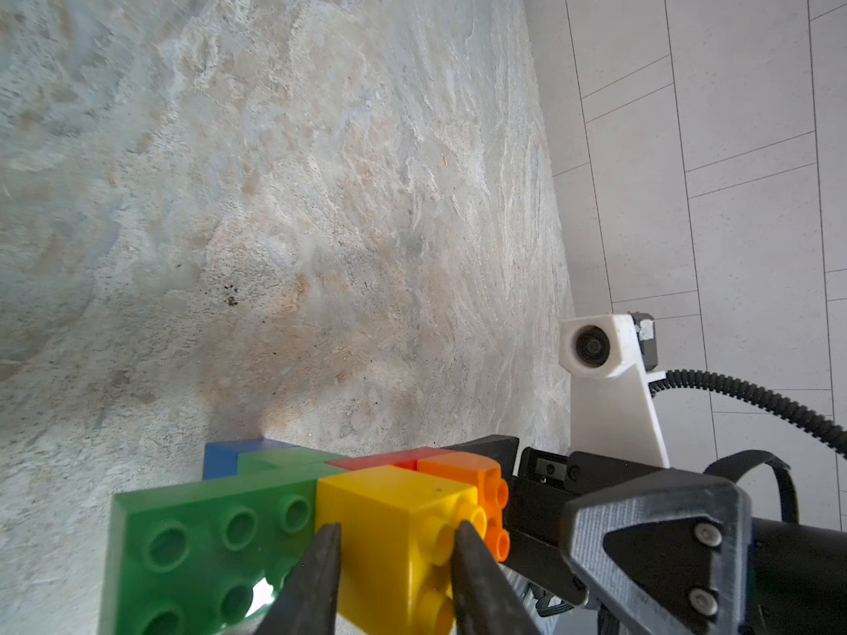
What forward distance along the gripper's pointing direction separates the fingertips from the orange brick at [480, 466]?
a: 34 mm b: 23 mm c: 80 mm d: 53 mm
b
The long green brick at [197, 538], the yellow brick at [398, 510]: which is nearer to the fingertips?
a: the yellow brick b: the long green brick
a
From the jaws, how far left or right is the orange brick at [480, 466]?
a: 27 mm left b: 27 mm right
b
